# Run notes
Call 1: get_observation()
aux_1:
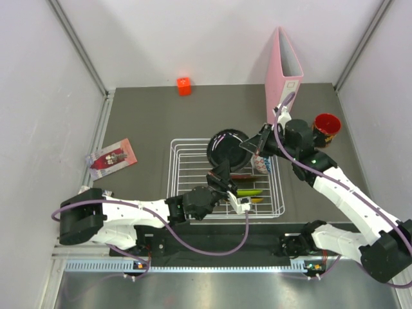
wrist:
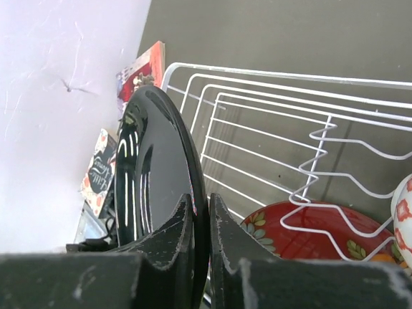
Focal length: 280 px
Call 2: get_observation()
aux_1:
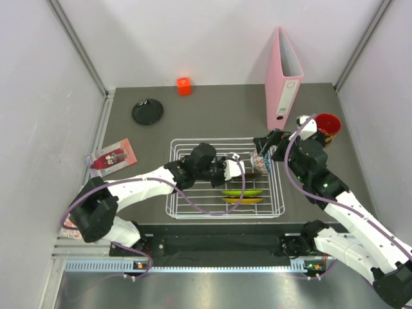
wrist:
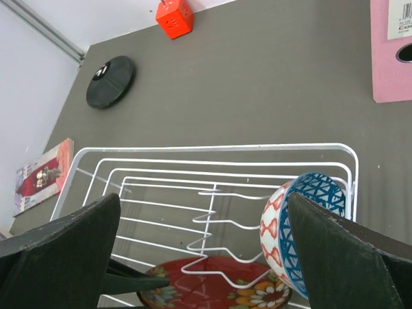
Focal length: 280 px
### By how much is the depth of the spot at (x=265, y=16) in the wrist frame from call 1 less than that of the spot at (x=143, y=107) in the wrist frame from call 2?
0.166 m

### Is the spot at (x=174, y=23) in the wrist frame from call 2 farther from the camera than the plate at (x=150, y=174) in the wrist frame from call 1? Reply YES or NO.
YES

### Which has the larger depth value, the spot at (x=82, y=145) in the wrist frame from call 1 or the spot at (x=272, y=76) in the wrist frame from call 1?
the spot at (x=82, y=145) in the wrist frame from call 1

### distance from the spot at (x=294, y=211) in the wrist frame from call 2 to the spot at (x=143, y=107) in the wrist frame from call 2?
0.513 m

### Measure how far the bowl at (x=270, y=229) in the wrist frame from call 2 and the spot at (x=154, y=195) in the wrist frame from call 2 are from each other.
0.287 m

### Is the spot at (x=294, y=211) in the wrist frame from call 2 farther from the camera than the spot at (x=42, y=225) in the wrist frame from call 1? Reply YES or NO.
NO

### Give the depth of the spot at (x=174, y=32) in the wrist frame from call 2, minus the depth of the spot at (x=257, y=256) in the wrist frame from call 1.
0.562 m

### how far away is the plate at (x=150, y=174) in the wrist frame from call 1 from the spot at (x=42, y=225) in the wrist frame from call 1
0.723 m

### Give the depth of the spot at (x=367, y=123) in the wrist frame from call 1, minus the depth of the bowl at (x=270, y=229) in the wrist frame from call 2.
0.070 m

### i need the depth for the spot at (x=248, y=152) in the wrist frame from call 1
0.421 m

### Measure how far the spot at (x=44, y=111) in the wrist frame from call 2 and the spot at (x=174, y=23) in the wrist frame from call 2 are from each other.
0.477 m

